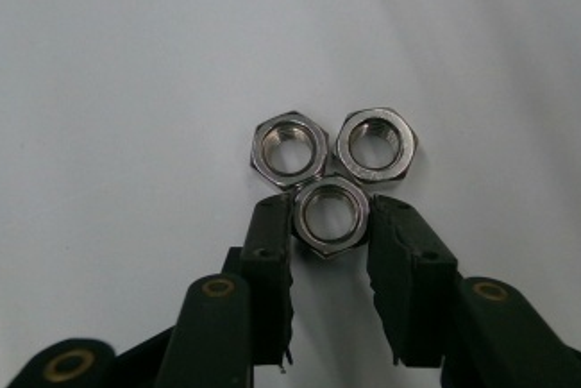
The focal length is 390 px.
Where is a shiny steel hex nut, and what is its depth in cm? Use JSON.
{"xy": [333, 186], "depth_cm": 9.2}
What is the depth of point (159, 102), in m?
0.126
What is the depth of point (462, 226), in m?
0.112
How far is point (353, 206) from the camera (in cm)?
9.3
